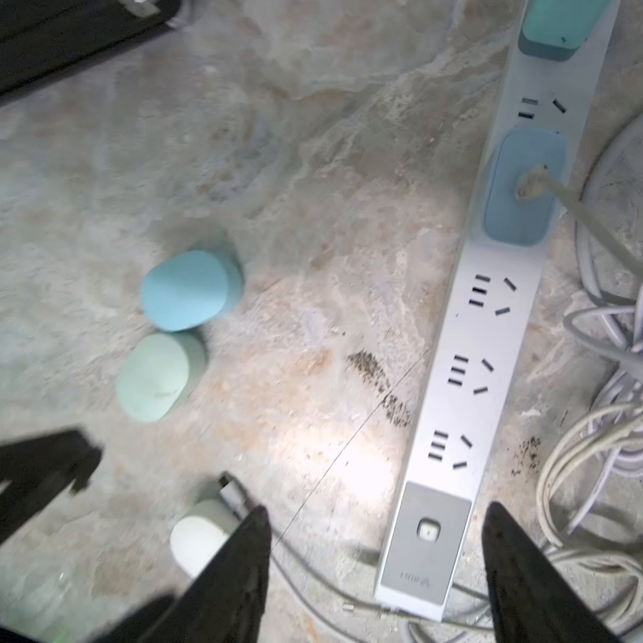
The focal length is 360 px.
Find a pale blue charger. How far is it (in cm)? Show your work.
Location: (193, 286)
Edges: (143, 309), (237, 269)
Apparent size = √((237 − 143)² + (309 − 269)²) = 102 px
Real size ≈ 6.1 cm
Depth = focal length × real size ÷ apparent size = 360 × 6.1 ÷ 102 = 21.5 cm
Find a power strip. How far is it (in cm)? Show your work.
Location: (547, 92)
Edges: (400, 608), (554, 62)
Apparent size = √((554 − 400)² + (608 − 62)²) = 567 px
Real size ≈ 29.1 cm
Depth = focal length × real size ÷ apparent size = 360 × 29.1 ÷ 567 = 18.5 cm
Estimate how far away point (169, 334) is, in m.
0.227
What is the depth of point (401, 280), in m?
0.223
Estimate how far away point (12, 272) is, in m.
0.260
